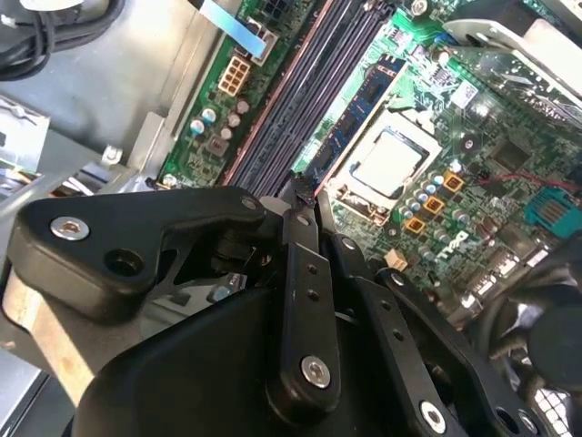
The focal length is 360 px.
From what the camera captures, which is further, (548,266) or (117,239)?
(548,266)

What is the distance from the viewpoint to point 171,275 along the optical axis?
9.3 cm

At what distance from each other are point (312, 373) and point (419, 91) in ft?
0.625

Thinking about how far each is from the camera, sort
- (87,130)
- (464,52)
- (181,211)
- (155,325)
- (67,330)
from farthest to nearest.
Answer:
(155,325), (87,130), (464,52), (181,211), (67,330)

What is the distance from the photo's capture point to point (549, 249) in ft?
0.725

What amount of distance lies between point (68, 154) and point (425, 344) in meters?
0.213

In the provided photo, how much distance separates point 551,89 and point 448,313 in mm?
171

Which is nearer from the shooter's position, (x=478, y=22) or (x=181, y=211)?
(x=181, y=211)

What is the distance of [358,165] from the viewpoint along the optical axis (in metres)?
0.225

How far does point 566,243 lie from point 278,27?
0.199 metres

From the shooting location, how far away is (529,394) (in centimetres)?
18.3

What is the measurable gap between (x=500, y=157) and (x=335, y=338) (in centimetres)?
20.8

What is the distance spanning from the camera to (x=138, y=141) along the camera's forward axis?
0.730ft

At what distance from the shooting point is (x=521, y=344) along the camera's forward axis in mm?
197

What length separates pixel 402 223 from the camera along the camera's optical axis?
9.87 inches

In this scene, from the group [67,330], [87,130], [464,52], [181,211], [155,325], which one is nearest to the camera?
[67,330]

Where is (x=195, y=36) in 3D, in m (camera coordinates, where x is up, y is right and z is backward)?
(0.104, -0.054, -0.204)

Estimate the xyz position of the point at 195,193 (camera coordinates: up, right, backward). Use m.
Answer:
(0.007, -0.027, -0.103)

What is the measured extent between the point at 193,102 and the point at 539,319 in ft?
0.760

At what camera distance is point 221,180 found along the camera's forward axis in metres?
0.225

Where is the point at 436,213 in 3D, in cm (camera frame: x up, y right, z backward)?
(0.3, 10.0, -24.7)

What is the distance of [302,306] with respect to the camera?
78 mm

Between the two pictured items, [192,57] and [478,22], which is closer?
[478,22]
